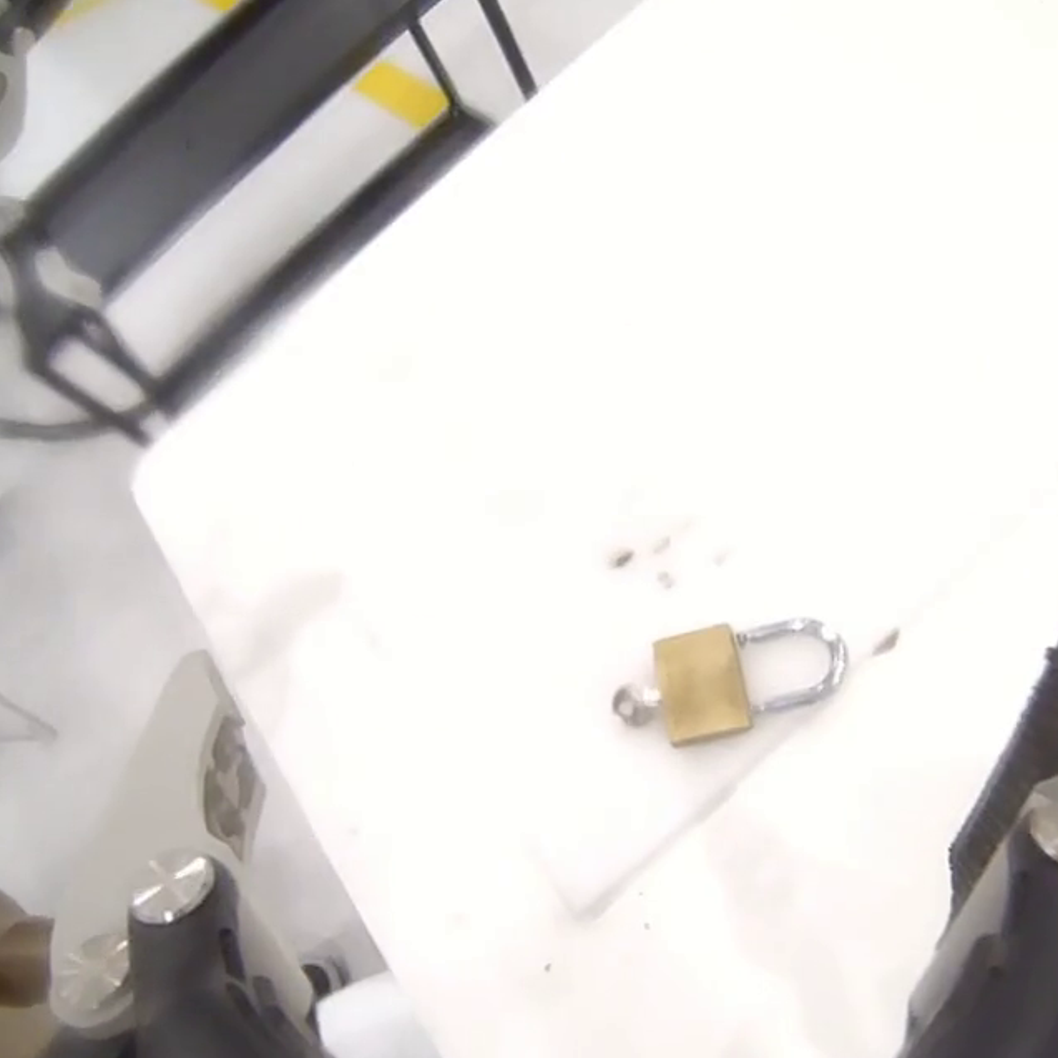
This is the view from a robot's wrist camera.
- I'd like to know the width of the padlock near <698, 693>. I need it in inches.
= 1.7
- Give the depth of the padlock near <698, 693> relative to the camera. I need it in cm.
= 32.4
